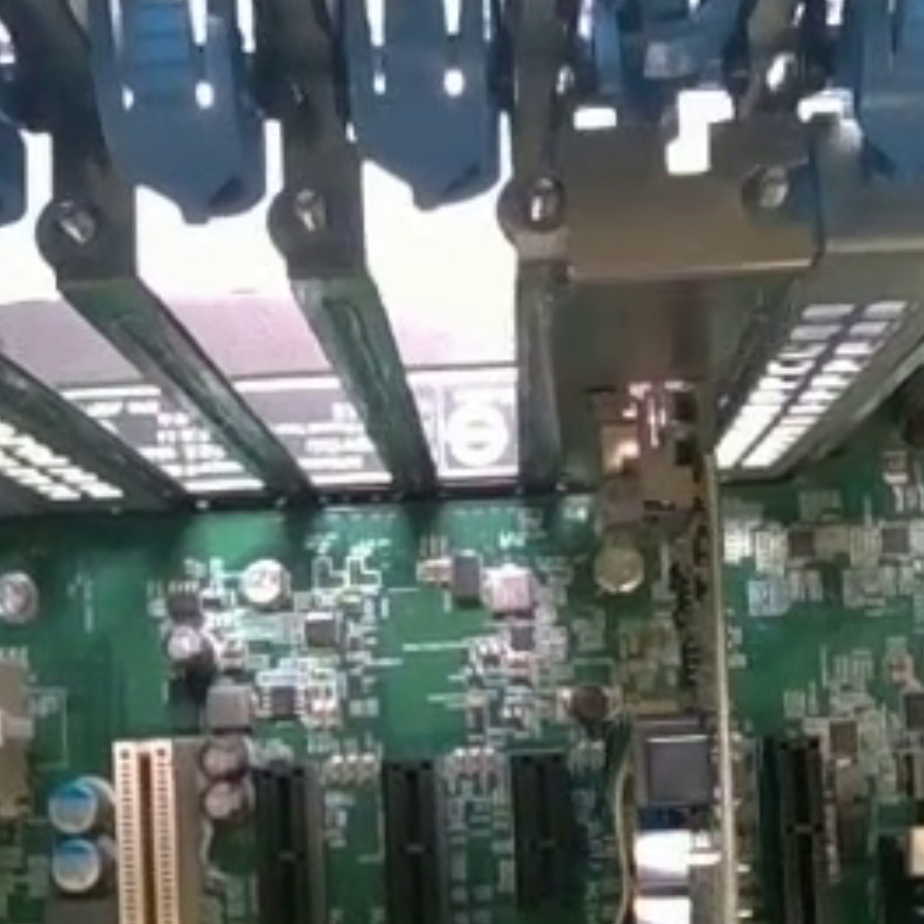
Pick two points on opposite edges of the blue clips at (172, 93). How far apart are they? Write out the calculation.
Actual size ≈ 1.2 cm
Edges: (98, 104), (243, 83)
Size in pixels = √((243 − 98)² + (104 − 83)²) = 147 px
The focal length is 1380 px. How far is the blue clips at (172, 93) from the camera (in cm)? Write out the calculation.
Distance from the camera = focal length × actual size ÷ size in pixels = 1380 × 1.2 ÷ 147 = 11.3 cm
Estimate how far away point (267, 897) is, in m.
0.224
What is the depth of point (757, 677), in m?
0.230
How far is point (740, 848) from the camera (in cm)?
22.6
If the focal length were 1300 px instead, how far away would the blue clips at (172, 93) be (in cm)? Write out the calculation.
Distance from the camera = focal length × actual size ÷ size in pixels = 1300 × 1.2 ÷ 147 = 10.6 cm
